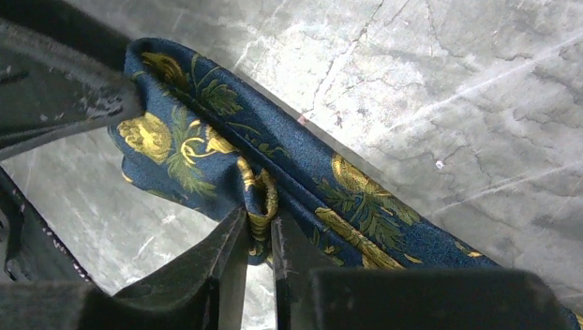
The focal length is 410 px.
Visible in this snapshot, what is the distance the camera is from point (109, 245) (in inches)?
9.19

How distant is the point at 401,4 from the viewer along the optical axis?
0.115 m

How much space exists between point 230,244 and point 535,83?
0.287 feet

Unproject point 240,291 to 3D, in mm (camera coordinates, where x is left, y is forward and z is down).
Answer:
(16, 127, 40)

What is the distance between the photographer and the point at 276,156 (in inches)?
5.69

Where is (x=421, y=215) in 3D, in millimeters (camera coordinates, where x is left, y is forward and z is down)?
(-41, 130, 16)

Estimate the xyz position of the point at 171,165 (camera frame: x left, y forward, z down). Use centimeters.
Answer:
(4.5, 14.8, 0.0)

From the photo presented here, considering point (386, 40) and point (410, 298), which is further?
point (386, 40)

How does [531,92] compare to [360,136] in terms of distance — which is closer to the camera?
[531,92]

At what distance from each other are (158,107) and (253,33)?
1.68 inches

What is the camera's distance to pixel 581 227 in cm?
10.8

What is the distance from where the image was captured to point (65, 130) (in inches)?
5.21

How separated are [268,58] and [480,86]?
69mm

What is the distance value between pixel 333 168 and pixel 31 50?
0.321 ft

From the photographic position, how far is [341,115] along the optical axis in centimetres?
13.4

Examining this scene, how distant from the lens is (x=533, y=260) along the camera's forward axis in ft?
0.381

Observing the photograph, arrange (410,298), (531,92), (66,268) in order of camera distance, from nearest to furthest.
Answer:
(410,298)
(531,92)
(66,268)

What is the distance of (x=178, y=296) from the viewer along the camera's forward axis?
2.71 inches

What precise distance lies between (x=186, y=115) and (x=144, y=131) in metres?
0.019

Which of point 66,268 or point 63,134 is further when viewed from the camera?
point 66,268

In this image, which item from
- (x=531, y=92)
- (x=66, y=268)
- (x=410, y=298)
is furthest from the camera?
(x=66, y=268)

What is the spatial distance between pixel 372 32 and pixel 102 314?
10.8 cm

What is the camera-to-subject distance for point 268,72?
144 mm
